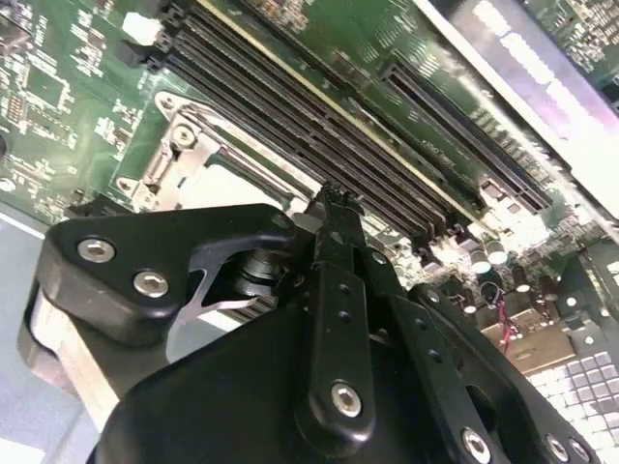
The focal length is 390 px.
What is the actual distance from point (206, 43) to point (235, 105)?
25 millimetres

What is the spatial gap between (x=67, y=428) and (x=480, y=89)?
0.700 feet

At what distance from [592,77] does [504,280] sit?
0.105m

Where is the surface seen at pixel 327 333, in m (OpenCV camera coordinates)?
(0.004, 0.020, 0.074)

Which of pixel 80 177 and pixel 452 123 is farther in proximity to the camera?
pixel 80 177

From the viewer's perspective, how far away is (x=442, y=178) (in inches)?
6.39

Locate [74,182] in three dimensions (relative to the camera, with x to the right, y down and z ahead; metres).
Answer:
(-0.118, -0.024, 0.193)

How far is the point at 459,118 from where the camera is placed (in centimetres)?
13.8

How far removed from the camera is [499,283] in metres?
0.193

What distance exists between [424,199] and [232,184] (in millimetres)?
85

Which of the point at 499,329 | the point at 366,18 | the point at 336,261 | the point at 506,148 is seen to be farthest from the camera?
the point at 499,329

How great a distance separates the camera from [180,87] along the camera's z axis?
0.499ft

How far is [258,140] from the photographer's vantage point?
6.41 inches

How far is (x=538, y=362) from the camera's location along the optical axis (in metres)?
0.189

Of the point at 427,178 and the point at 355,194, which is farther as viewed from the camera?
the point at 355,194

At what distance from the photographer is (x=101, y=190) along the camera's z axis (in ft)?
0.640

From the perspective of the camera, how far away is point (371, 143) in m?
0.153

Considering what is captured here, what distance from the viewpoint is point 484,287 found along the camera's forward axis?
19.2 centimetres

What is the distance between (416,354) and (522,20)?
64mm

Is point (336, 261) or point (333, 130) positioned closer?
point (336, 261)

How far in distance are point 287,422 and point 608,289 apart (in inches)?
6.58

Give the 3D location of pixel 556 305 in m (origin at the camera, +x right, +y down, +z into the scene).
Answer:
(0.126, 0.038, 0.192)

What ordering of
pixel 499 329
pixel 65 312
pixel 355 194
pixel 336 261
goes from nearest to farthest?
pixel 65 312, pixel 336 261, pixel 355 194, pixel 499 329
